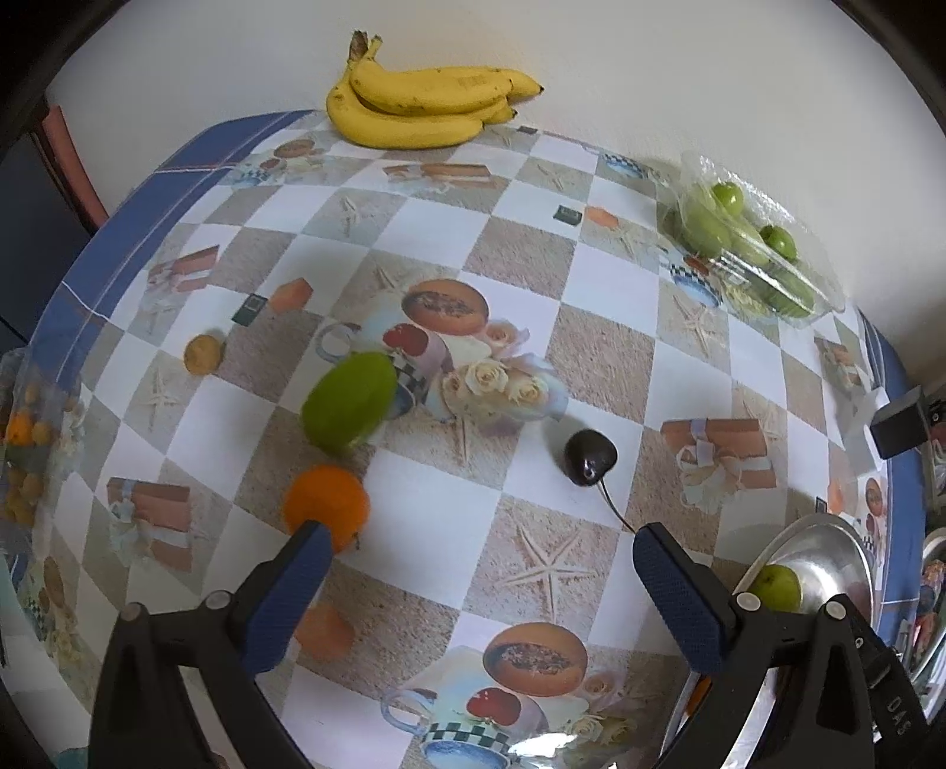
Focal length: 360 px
- Distance of the small yellow fruit from the lens?
(1) 11 centimetres
(2) 26 centimetres
(3) 17 centimetres
(4) 40 centimetres
- (3) 17 centimetres
- Distance of the green mango from the lens?
(1) 16 centimetres
(2) 5 centimetres
(3) 8 centimetres
- (1) 16 centimetres
- Distance of the stem from the lens?
(1) 63 centimetres
(2) 18 centimetres
(3) 27 centimetres
(4) 42 centimetres
- (2) 18 centimetres
- Distance of the orange from the lens?
(1) 14 centimetres
(2) 6 centimetres
(3) 3 centimetres
- (1) 14 centimetres
- Before the grasp: does the green mango fit within a 7 centimetres grip aperture?
(1) No
(2) Yes
- (2) Yes
